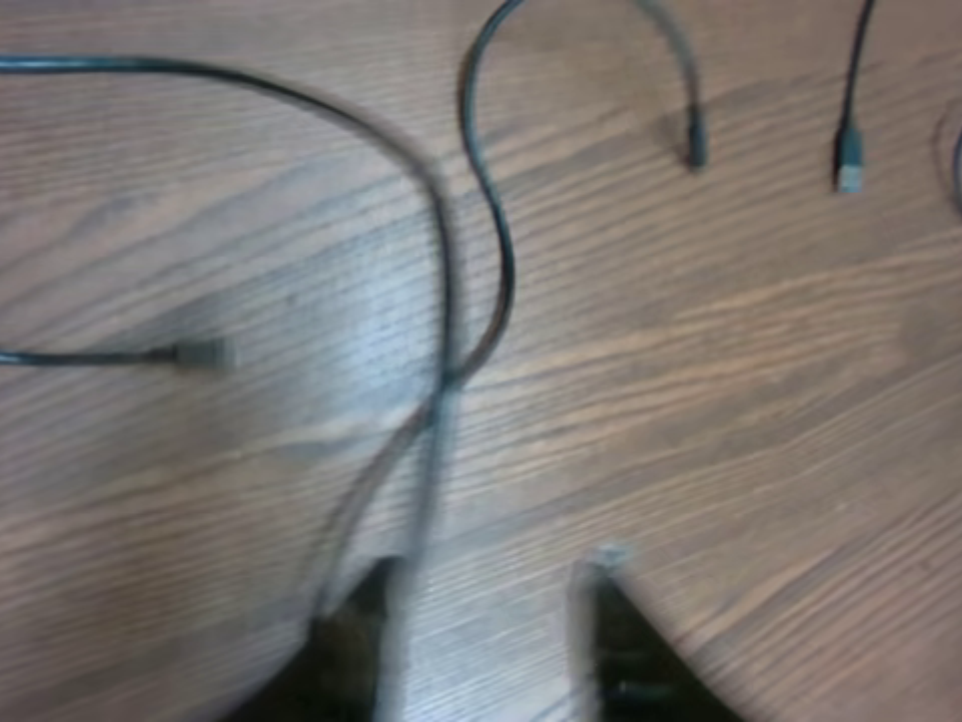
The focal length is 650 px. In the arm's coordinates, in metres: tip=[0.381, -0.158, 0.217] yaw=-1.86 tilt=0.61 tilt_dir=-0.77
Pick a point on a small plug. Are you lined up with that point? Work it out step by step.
Small plug: pixel (846, 139)
Where the gripper would land if lowered vertically: (349, 467)
Gap right in the picture ≈ 0.298 m
Gap up in the picture ≈ 0.198 m
Picture right, in the arm's axes = (cos(yaw), sin(yaw)) = (cos(-1.86), sin(-1.86)) = (-0.285, -0.958)
Picture up, in the arm's axes = (-sin(yaw), cos(yaw)) = (0.958, -0.285)
Move = gap right × picture right + gap up × picture up = 0.298 × (-0.285, -0.958) + 0.198 × (0.958, -0.285) = (0.105, -0.342) m
New position = tip + move = (0.381, -0.158) + (0.105, -0.342) = (0.486, -0.500) m
Length of the move = √(0.105² + (-0.342)²) = 0.358 m
Lined up (within 0.02 m)? 0.358 ≥ 0.02, so no
